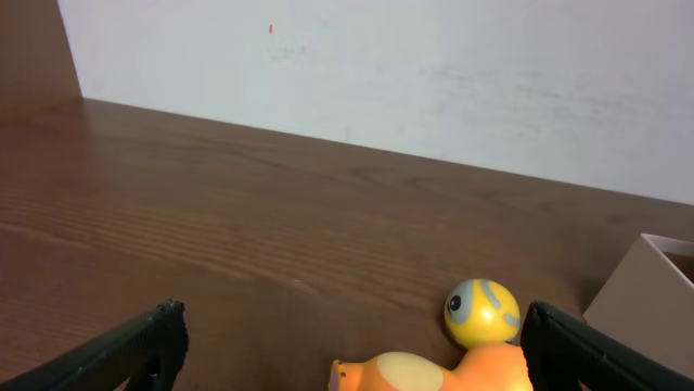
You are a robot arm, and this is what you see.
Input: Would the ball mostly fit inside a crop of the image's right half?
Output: Yes.
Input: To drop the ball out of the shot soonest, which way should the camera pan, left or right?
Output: Left.
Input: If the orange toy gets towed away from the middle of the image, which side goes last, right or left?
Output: Left.
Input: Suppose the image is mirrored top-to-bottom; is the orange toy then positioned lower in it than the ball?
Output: No.
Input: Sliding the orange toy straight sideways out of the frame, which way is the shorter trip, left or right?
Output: Right.
